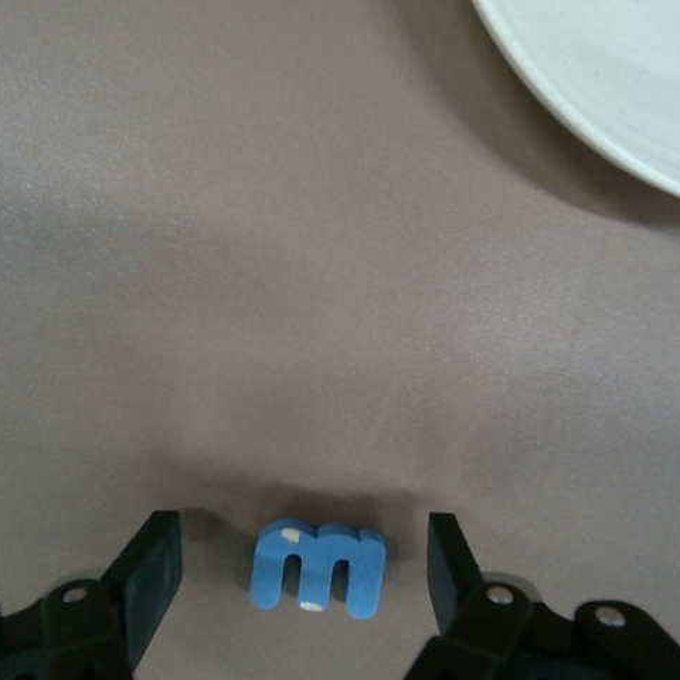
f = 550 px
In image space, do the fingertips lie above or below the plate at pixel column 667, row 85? The fingertips appear below the plate at pixel column 667, row 85 in the camera image.
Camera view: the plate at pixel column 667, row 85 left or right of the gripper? I'm going with right.
